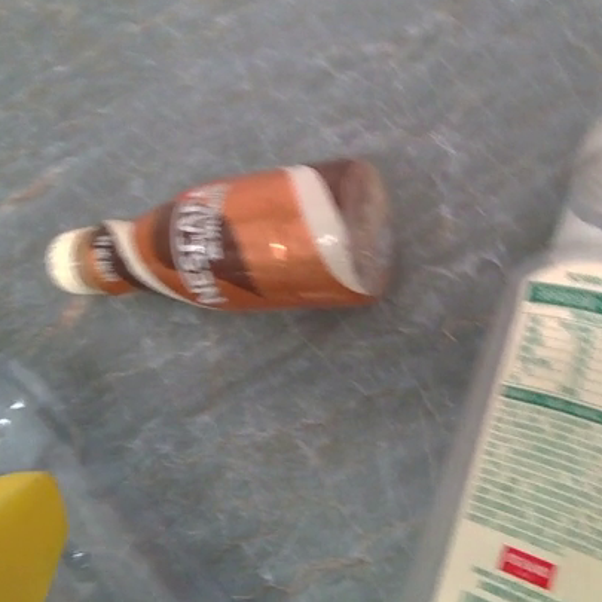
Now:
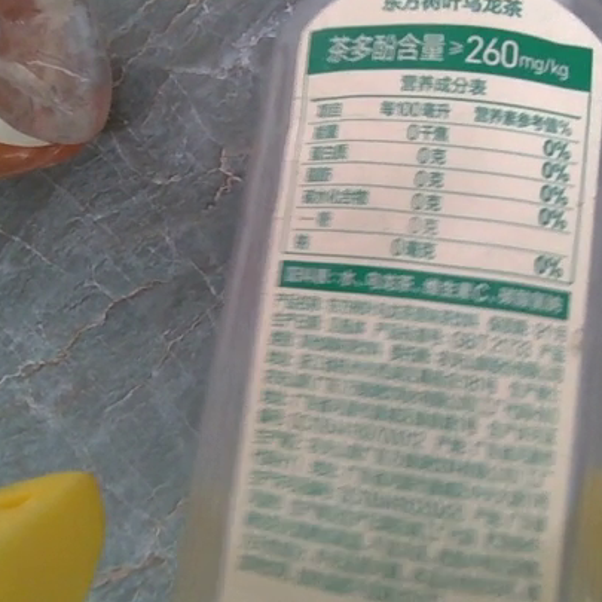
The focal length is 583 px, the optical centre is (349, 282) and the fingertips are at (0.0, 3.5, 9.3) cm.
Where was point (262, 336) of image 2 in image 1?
[489, 417]
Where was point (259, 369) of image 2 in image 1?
[486, 431]
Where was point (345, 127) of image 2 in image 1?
[541, 329]
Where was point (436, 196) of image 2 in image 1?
[582, 369]
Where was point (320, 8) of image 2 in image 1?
[532, 269]
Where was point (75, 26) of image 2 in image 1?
[384, 236]
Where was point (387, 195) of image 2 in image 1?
[559, 364]
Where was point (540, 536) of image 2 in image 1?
out of view
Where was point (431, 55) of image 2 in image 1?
[587, 304]
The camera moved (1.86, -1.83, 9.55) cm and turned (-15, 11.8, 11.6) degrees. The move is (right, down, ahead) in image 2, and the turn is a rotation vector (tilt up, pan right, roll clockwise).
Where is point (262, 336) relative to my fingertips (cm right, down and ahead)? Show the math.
Same point in image 1: (489, 417)
Lens distortion: small
Without the rotation = (489, 417) rotated by (15, -11.8, -11.6) degrees = (373, 244)
Parallax in x = 373 - 262 = 111 px
Pixels from centre = 373 - 349 = 24 px
Depth = (focal length · move right - pixels from centre · move ahead) / parallax = (583 · 1.86 - 24 · 9.55) / 111 = (1084.38 - 229.2) / 111 = 855.18 / 111 = 7.7 cm
Right of the camera = (x - centre x) · depth / focal length = (262 - 349) · 7.7 / 583 = -1.1 cm
Down from the camera = (y - centre y) · depth / focal length = (336 - 282) · 7.7 / 583 = 0.7 cm
From the fingertips = (right, down, depth) - fingertips = (-1.1, 0.7, 7.7) - (0.0, 3.5, 9.3) = (-1.1, -2.8, -1.6) cm
Between the fingers? no
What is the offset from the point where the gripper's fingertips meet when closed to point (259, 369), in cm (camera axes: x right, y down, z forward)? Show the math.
Same point in image 1: (486, 431)
Lens distortion: small
Without the rotation = (486, 431) rotated by (15, -11.8, -11.6) degrees = (372, 257)
Parallax in x = 372 - 259 = 113 px
Pixels from centre = 372 - 349 = 23 px
Depth = (focal length · move right - pixels from centre · move ahead) / parallax = (583 · 1.86 - 23 · 9.55) / 113 = (1084.38 - 219.65) / 113 = 864.73 / 113 = 7.7 cm
Right of the camera = (x - centre x) · depth / focal length = (259 - 349) · 7.7 / 583 = -1.2 cm
Down from the camera = (y - centre y) · depth / focal length = (369 - 282) · 7.7 / 583 = 1.1 cm
From the fingertips = (right, down, depth) - fingertips = (-1.2, 1.1, 7.7) - (0.0, 3.5, 9.3) = (-1.2, -2.4, -1.6) cm
Between the fingers? no
